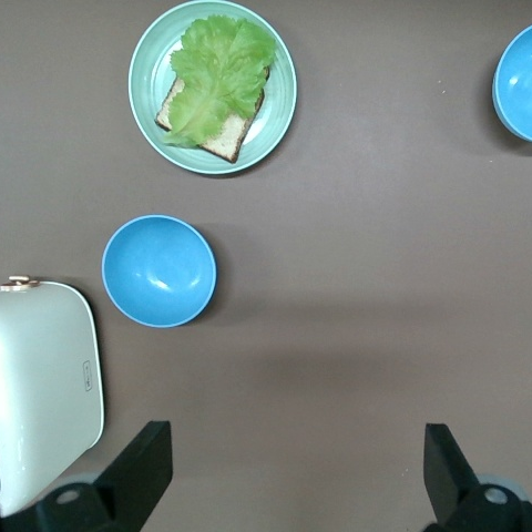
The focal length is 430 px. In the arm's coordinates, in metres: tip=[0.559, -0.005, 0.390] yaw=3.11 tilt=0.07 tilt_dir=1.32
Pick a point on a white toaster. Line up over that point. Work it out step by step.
White toaster: pixel (37, 405)
Going straight down, the gripper lands at: (323, 271)
Error right in the picture ~ -0.299 m
Error up in the picture ~ -0.114 m
Picture right, in the arm's axes = (cos(yaw), sin(yaw)) = (cos(3.11), sin(3.11)) = (-1.000, 0.032)
Picture up, in the arm's axes = (-sin(yaw), cos(yaw)) = (-0.032, -1.000)
Move = error right * picture right + error up * picture up = -0.299 * (-1.000, 0.032) + (-0.114) * (-0.032, -1.000) = (0.303, 0.104) m
New position = tip + move = (0.559, -0.005) + (0.303, 0.104) = (0.862, 0.099) m
Length of the move = sqrt(0.303**2 + 0.104**2) = 0.320 m
Already lined up (within 0.02 m)? 0.320 >= 0.02, so no
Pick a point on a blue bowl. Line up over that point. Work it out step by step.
Blue bowl: pixel (157, 261)
Going straight down, the gripper lands at: (323, 271)
Error right in the picture ~ -0.209 m
Error up in the picture ~ 0.019 m
Picture right, in the arm's axes = (cos(yaw), sin(yaw)) = (cos(3.11), sin(3.11)) = (-1.000, 0.032)
Picture up, in the arm's axes = (-sin(yaw), cos(yaw)) = (-0.032, -1.000)
Move = error right * picture right + error up * picture up = -0.209 * (-1.000, 0.032) + 0.019 * (-0.032, -1.000) = (0.208, -0.026) m
New position = tip + move = (0.559, -0.005) + (0.208, -0.026) = (0.767, -0.031) m
Length of the move = sqrt(0.208**2 + (-0.026)**2) = 0.210 m
Already lined up (within 0.02 m)? 0.210 >= 0.02, so no
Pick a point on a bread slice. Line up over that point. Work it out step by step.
Bread slice: pixel (226, 144)
Going straight down, the gripper lands at: (323, 271)
Error right in the picture ~ -0.113 m
Error up in the picture ~ 0.160 m
Picture right, in the arm's axes = (cos(yaw), sin(yaw)) = (cos(3.11), sin(3.11)) = (-1.000, 0.032)
Picture up, in the arm's axes = (-sin(yaw), cos(yaw)) = (-0.032, -1.000)
Move = error right * picture right + error up * picture up = -0.113 * (-1.000, 0.032) + 0.160 * (-0.032, -1.000) = (0.108, -0.164) m
New position = tip + move = (0.559, -0.005) + (0.108, -0.164) = (0.667, -0.169) m
Length of the move = sqrt(0.108**2 + (-0.164)**2) = 0.196 m
Already lined up (within 0.02 m)? 0.196 >= 0.02, so no
